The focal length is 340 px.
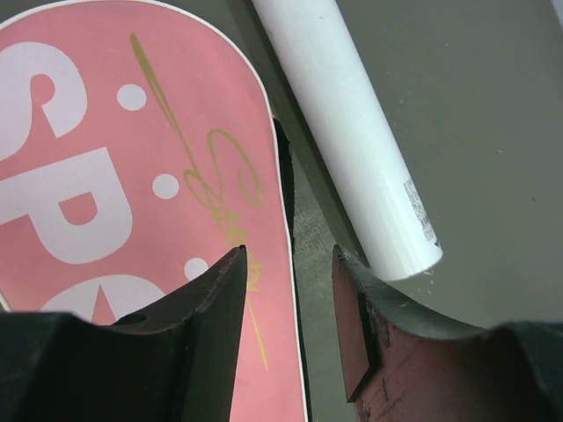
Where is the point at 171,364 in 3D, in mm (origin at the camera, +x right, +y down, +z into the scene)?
(-20, 27, 60)

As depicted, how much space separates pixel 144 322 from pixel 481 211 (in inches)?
15.84

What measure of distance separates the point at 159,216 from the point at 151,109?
0.084 metres

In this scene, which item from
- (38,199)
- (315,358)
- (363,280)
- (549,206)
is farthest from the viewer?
(549,206)

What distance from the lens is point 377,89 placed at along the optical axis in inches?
13.89

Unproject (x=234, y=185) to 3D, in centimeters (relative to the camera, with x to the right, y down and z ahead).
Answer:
(-4.1, -2.1, 27.5)

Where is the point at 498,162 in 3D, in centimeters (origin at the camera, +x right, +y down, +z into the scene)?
(24.6, -5.7, 39.4)

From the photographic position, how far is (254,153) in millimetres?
282

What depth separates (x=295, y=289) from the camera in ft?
1.044

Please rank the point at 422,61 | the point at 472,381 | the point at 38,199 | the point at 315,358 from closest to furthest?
the point at 472,381, the point at 38,199, the point at 315,358, the point at 422,61

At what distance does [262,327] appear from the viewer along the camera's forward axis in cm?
27.4

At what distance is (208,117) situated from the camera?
0.900 feet

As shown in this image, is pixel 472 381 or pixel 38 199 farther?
pixel 38 199

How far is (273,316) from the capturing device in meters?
0.278

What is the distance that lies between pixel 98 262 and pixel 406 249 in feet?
0.796

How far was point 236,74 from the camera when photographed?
28.5cm

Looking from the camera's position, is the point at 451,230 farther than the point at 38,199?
Yes

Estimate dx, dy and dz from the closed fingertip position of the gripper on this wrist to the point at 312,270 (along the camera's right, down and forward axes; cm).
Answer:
(2.5, 3.7, 18.1)

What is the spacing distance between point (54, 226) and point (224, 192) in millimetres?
126

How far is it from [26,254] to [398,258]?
286mm

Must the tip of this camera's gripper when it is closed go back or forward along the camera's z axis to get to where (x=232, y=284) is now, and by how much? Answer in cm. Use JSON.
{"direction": "back", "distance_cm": 3.2}

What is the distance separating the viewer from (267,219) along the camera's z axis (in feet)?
0.927

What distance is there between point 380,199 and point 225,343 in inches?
8.39

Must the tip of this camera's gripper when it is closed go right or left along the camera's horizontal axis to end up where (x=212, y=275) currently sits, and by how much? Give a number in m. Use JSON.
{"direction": "left", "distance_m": 0.024}

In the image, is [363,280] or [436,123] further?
[436,123]

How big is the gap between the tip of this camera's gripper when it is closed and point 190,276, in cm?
13.5

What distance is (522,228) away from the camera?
0.402m
